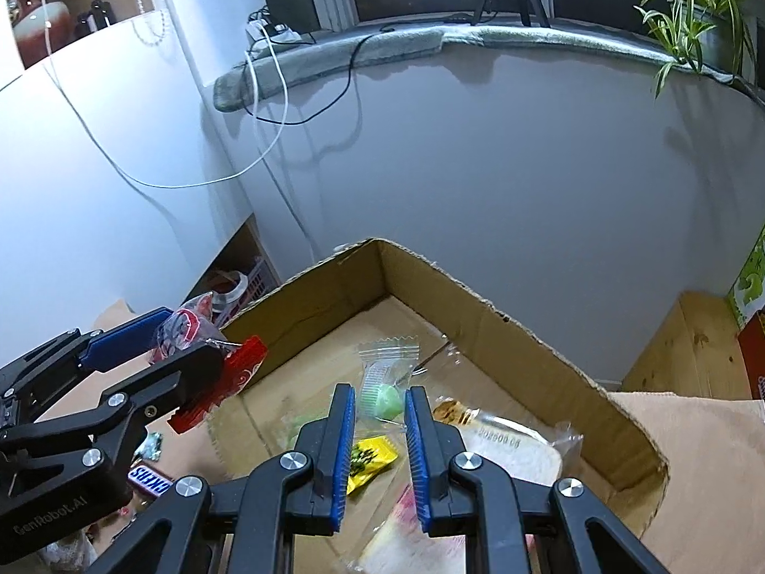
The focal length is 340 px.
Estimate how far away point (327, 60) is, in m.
0.415
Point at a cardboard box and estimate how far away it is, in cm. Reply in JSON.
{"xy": [374, 291], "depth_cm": 28.6}
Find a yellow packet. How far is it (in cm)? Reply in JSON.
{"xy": [374, 452], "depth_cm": 20.1}
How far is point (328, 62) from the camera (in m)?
0.418
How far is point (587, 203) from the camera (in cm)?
46.5
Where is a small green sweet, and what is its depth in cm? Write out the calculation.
Position in the image: (390, 403)
Endpoints: (387, 419), (391, 384)
Apparent size = √((391 − 387)² + (419 − 384)²) = 35 px
Actual size ≈ 1.2 cm
Depth = focal length × actual size / apparent size = 340 × 1.2 / 35 = 11.7 cm
